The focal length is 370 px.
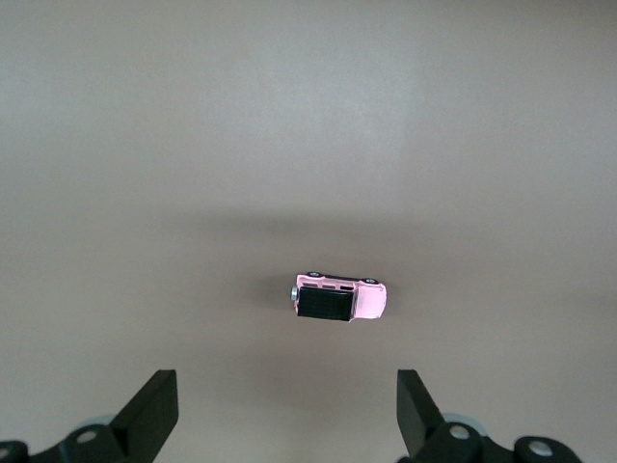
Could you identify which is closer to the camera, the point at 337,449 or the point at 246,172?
the point at 246,172

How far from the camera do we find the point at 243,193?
50.9 cm

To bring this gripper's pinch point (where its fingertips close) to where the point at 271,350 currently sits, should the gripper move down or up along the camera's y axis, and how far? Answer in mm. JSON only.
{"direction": "down", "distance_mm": 110}

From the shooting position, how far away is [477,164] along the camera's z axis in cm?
49.3

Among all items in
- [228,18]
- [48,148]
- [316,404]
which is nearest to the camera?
[228,18]

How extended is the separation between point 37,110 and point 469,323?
2.180 feet

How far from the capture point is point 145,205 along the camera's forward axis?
0.52m

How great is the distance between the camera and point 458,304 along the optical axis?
1.760ft

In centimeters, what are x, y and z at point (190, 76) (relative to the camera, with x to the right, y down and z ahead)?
(-15.5, -20.4, 47.6)

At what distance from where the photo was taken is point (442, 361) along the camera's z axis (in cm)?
55.6

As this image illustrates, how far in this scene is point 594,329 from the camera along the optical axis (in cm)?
54.0

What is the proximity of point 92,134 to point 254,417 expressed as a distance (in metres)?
0.47

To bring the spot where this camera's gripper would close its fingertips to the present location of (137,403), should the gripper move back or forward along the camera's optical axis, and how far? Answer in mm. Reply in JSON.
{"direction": "back", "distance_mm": 43}

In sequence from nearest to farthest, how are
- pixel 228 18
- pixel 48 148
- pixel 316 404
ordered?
pixel 228 18 → pixel 48 148 → pixel 316 404

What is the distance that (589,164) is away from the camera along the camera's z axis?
48.9 cm

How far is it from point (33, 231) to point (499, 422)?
751 mm

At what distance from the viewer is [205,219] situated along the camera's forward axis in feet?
1.70

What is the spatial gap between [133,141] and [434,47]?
407mm

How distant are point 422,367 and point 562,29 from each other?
0.48 meters

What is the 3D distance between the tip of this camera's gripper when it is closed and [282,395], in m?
0.45

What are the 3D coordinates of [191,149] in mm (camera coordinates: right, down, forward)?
(-160, -115, 497)

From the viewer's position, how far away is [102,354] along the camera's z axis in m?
0.57

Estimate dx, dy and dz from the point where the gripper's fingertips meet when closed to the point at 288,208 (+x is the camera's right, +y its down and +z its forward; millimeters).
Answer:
(-21, -99, 348)

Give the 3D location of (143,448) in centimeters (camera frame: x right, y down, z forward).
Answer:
(-5.6, 7.0, 12.2)

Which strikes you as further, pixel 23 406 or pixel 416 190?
pixel 23 406

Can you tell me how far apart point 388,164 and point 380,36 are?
15.8cm
